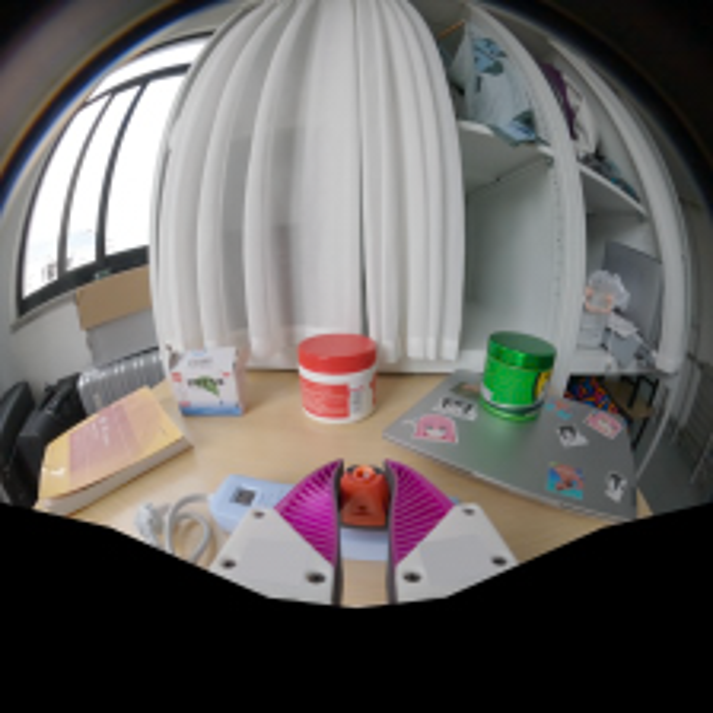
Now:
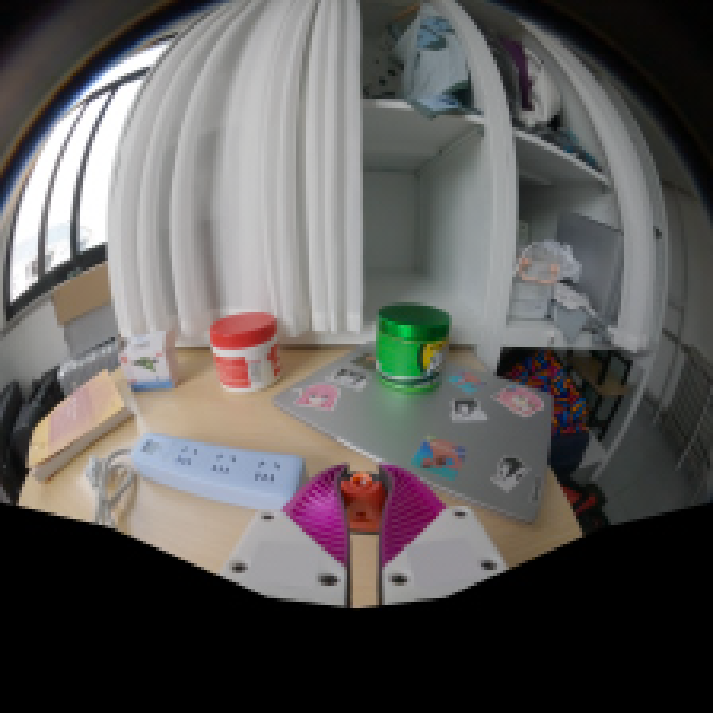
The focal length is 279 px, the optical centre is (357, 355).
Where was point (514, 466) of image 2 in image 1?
[616, 480]
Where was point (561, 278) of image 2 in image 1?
[613, 307]
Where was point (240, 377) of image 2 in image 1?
[338, 406]
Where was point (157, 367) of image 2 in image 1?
[221, 389]
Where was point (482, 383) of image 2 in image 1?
[571, 409]
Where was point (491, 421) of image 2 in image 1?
[591, 444]
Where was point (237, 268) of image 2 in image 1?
[319, 283]
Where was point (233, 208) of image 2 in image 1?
[318, 215]
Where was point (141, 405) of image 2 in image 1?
[198, 434]
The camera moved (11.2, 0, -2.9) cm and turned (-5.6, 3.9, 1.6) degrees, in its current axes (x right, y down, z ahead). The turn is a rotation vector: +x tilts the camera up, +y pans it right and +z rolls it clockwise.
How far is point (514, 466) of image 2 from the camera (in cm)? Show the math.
In image 1: (616, 480)
Lens distortion: too large to triangulate
Depth by eye ≈ 21.8 cm
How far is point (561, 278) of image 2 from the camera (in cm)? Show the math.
In image 1: (613, 307)
Lens distortion: too large to triangulate
Depth by eye ≈ 47.5 cm
